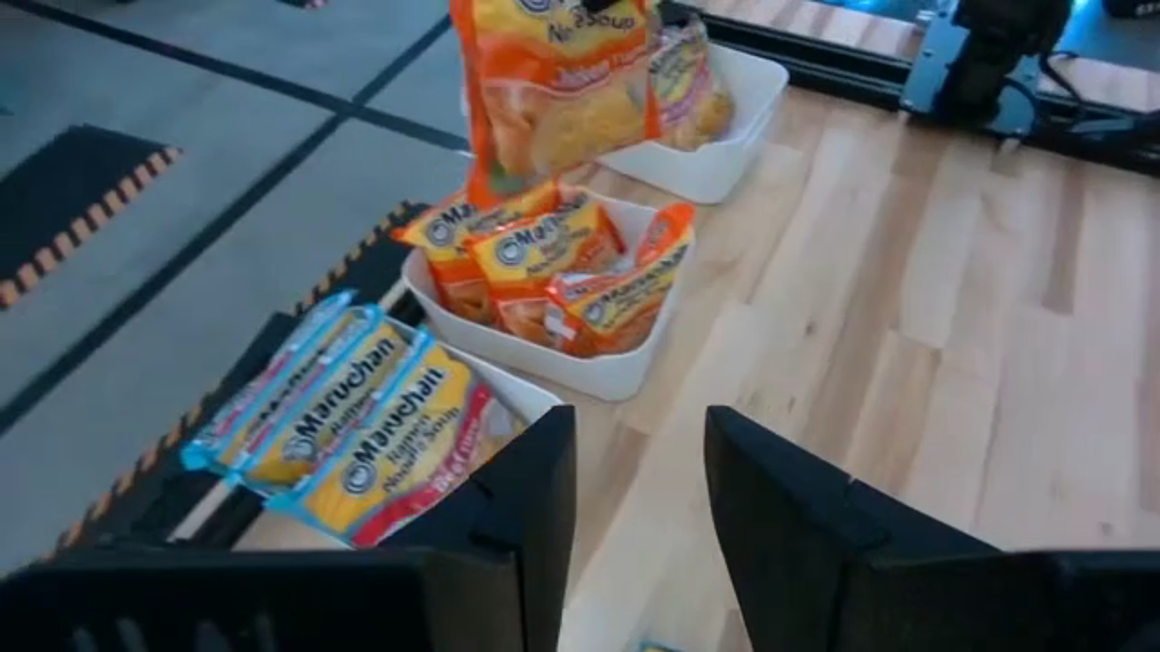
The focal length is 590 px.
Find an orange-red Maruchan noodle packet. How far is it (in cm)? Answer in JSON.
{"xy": [606, 305], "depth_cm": 39.8}
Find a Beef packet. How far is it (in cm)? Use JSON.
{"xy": [441, 424], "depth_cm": 37.3}
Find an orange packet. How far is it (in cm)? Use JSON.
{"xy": [562, 102], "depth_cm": 33.5}
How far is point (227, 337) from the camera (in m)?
1.52
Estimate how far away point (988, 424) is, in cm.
43.1
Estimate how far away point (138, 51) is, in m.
2.29
